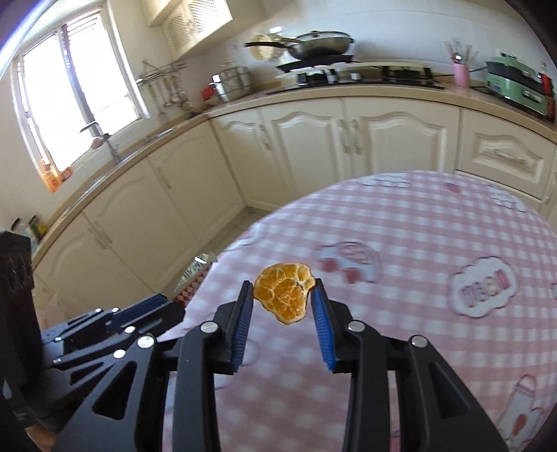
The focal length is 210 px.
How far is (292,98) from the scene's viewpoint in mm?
714

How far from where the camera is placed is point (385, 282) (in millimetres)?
171

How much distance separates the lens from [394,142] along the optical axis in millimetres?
608

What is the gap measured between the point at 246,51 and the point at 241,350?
5.698 ft

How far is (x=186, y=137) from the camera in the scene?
993 millimetres

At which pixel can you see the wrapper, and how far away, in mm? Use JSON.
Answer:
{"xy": [193, 278], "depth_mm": 144}

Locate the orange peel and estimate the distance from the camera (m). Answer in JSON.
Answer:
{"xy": [284, 296], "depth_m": 0.117}

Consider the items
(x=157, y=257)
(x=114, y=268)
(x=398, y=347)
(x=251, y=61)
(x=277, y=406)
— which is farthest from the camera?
(x=251, y=61)

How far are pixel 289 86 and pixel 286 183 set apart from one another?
1.697ft

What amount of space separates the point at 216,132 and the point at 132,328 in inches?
48.56

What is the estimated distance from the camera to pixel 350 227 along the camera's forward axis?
231 millimetres

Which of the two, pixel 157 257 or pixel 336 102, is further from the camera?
pixel 157 257

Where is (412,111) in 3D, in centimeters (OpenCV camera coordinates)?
(40.5, -37.7, 49.2)

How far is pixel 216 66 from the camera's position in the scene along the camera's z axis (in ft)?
4.38

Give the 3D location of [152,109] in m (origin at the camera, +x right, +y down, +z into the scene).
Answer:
(-0.962, -0.930, 1.203)

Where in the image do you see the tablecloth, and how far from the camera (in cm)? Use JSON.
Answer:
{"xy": [418, 243], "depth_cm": 18.7}

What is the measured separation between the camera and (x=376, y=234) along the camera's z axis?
213 millimetres

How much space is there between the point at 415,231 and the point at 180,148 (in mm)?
1131

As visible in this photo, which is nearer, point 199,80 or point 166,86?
point 166,86

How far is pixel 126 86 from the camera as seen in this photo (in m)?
1.05
